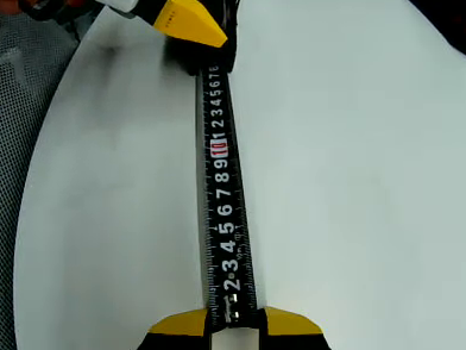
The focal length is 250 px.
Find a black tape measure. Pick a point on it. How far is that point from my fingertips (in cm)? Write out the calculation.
Where the fingertips would meet: pixel (244, 298), depth ≈ 12.5 cm
Black tape measure: pixel (231, 302), depth ≈ 10.7 cm
Ahead = object depth - fingertip depth = 10.7 - 12.5 = -1.8 cm
Right of the fingertips ≈ -0.6 cm
Down from the fingertips ≈ -0.6 cm
Total distance = √(ahead² + right² + down²) = √((-1.8)² + (-0.6)² + (-0.6)²) = 2.0 cm
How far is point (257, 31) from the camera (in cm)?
22.6
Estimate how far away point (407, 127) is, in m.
0.176
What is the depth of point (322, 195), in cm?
15.3
